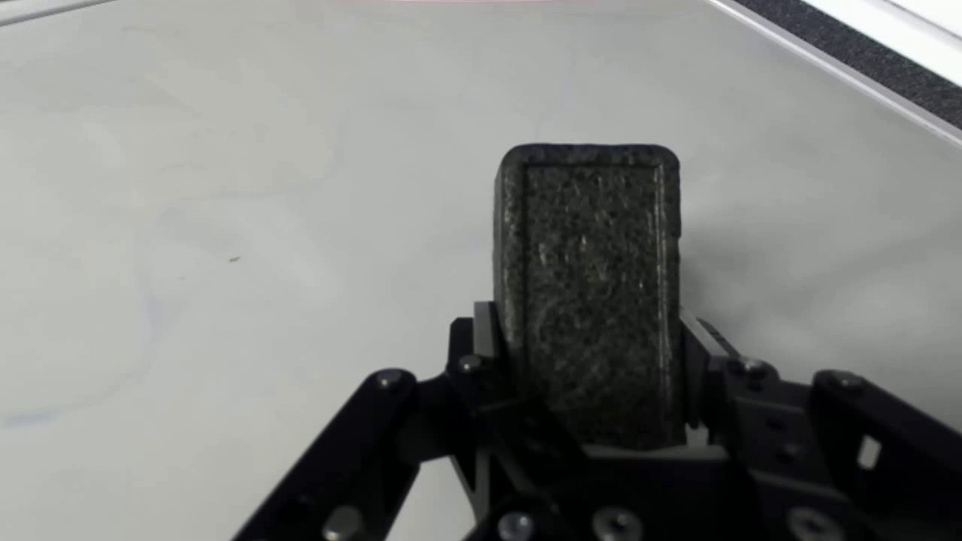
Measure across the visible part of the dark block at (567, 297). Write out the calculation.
Actual span ≈ 4.9 cm
Edges: (493, 299), (678, 295)
Span in pixels = √((678 − 493)² + (299 − 295)²) = 185 px
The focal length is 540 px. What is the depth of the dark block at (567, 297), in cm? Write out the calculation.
Distance from the camera = focal length × actual span / span in pixels = 540 × 4.9 / 185 = 14.3 cm
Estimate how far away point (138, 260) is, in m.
0.21
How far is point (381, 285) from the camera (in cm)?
22.7
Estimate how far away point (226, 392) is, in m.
0.19
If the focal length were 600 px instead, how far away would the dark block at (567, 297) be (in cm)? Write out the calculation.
Distance from the camera = focal length × actual span / span in pixels = 600 × 4.9 / 185 = 15.9 cm
